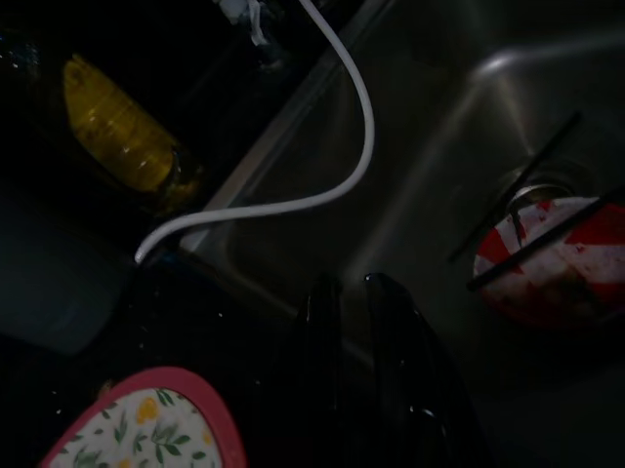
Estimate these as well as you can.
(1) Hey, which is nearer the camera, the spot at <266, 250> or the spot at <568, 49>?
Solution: the spot at <266, 250>
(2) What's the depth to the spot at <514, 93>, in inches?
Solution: 19.8 in
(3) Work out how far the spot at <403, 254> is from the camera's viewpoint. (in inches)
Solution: 18.0 in
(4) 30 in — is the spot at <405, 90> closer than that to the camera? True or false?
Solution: true
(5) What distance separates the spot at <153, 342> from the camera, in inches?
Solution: 10.8 in
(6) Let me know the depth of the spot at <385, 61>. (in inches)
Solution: 18.2 in
